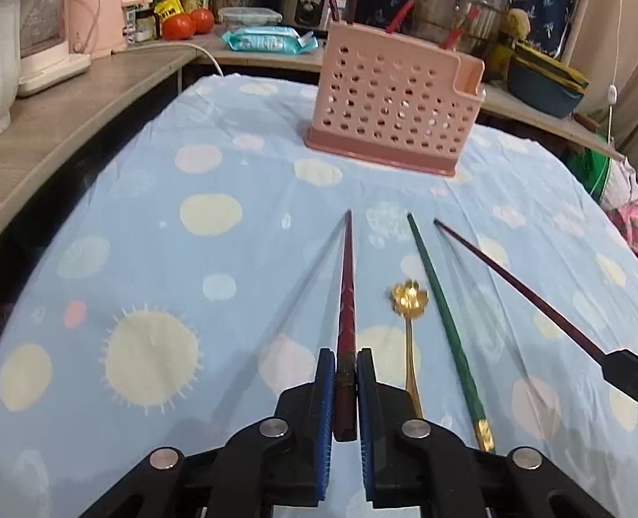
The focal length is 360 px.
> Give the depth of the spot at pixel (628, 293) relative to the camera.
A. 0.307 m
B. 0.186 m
A. 0.307 m
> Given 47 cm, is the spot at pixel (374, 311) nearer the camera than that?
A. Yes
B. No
A. Yes
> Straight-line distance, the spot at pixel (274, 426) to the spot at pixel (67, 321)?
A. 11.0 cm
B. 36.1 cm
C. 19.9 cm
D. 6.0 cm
C. 19.9 cm
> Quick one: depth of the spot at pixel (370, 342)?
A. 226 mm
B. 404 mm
A. 226 mm
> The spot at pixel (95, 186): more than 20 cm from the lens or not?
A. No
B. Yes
B. Yes
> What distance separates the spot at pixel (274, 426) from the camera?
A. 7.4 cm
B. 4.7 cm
A. 7.4 cm
